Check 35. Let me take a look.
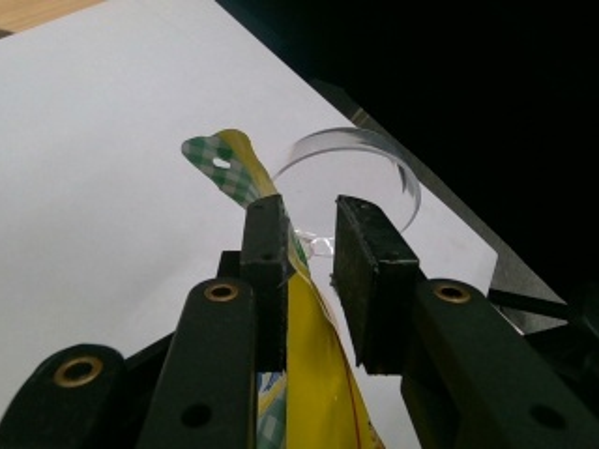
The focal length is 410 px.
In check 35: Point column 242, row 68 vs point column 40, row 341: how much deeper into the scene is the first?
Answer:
0.203 m.
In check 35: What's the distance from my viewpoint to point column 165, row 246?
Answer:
0.306 m.
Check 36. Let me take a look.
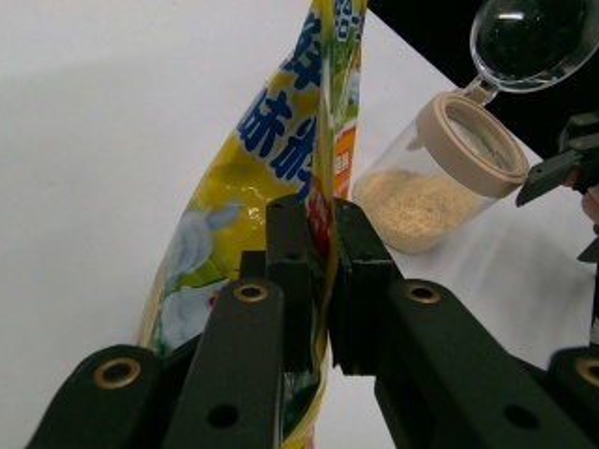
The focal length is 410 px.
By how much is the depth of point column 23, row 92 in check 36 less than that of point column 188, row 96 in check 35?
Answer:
0.155 m.
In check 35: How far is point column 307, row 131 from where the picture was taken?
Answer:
0.445 m.
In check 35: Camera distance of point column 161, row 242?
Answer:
0.306 m.
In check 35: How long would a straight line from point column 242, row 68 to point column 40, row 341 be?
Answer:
0.331 m.
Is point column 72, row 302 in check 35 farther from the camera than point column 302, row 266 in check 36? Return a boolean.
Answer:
True
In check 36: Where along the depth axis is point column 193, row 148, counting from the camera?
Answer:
0.271 m.
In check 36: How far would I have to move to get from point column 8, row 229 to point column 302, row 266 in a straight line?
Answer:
0.173 m.
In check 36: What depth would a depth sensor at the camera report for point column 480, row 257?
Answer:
0.363 m.
